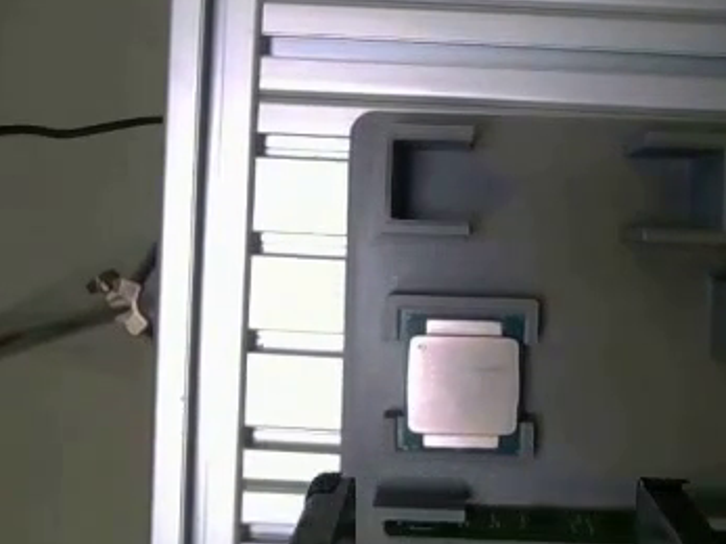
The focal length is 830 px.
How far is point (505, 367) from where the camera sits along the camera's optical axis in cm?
31.0

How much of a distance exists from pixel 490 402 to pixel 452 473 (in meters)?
0.036

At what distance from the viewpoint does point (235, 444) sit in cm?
34.4

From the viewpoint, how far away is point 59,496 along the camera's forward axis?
4.039ft

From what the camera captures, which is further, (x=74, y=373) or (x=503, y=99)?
(x=74, y=373)

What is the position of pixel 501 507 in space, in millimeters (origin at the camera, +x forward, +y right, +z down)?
(327, 55, 93)

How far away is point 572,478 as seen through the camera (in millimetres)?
324

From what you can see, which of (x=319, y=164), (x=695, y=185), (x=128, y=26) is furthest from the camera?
(x=128, y=26)

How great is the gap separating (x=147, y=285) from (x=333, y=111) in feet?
2.064

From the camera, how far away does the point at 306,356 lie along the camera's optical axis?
0.339m

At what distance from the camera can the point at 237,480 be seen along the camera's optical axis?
346 millimetres

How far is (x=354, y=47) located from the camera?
1.083 ft

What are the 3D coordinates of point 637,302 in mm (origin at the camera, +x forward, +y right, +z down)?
(317, 108, 12)

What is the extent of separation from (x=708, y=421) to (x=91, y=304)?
62.6cm

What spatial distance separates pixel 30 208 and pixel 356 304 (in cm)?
100.2

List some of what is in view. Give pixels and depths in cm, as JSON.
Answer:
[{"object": "cpu", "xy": [463, 386], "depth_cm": 31.2}]

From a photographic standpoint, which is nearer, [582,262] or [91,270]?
[582,262]

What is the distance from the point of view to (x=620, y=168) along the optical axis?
0.315 m
